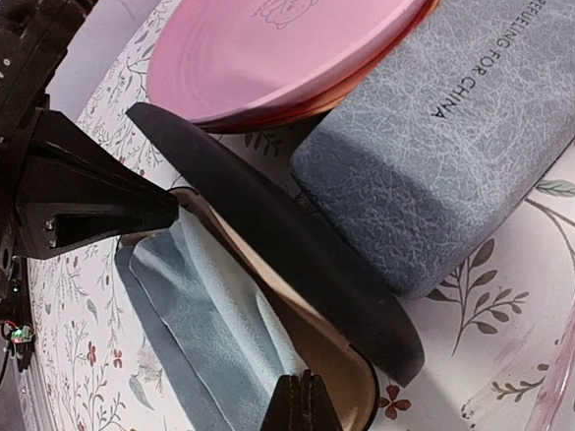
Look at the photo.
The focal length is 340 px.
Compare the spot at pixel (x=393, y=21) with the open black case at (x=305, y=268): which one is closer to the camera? the open black case at (x=305, y=268)
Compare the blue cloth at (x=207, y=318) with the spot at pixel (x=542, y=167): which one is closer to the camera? the spot at pixel (x=542, y=167)
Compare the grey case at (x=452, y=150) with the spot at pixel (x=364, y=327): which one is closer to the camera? the spot at pixel (x=364, y=327)
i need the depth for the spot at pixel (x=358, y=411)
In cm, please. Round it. 10 cm
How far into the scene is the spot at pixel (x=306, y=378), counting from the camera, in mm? 91 mm
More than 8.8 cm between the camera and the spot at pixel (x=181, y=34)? yes
